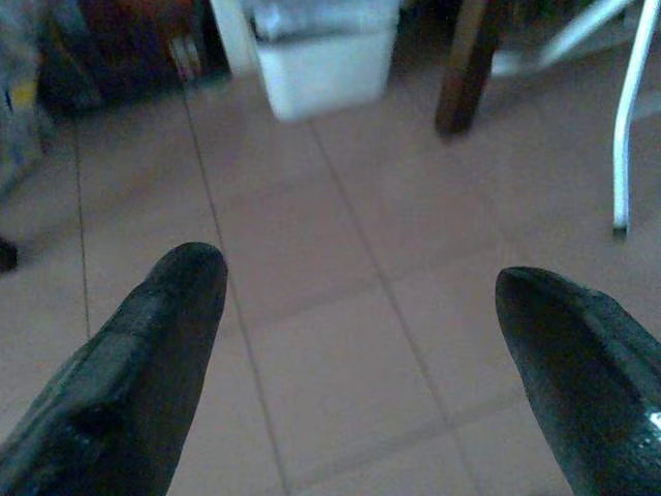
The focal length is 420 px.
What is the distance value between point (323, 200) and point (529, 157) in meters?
0.47

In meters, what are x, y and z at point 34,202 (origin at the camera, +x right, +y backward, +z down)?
(-0.671, -0.935, -0.103)

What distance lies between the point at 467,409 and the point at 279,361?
0.34 meters

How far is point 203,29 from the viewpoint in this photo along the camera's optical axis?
1.01 m

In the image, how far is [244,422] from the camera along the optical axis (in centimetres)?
71.3

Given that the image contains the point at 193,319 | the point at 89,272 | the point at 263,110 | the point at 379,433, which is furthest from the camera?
the point at 263,110

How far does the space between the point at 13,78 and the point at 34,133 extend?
0.392 feet

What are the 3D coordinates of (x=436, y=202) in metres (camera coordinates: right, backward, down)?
(0.217, -0.895, -0.098)

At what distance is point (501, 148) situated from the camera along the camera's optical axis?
3.139ft

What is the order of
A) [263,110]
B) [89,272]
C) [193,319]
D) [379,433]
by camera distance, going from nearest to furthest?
1. [193,319]
2. [379,433]
3. [89,272]
4. [263,110]

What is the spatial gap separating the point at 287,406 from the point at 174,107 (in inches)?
30.68

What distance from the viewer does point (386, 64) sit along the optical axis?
972 millimetres

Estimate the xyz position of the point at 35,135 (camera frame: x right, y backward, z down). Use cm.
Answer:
(-66.0, -92.3, -24.8)

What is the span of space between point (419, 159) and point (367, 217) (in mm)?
195

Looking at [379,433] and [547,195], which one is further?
[547,195]

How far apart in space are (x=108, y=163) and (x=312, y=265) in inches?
21.72

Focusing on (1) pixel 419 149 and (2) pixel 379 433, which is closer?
(2) pixel 379 433

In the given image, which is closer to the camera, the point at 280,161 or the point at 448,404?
the point at 448,404

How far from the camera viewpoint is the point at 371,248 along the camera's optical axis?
2.801 ft

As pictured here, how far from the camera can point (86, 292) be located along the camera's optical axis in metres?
0.83

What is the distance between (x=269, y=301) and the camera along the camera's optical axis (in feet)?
2.66

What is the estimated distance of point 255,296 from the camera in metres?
0.82

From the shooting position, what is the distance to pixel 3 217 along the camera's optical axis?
0.92 meters
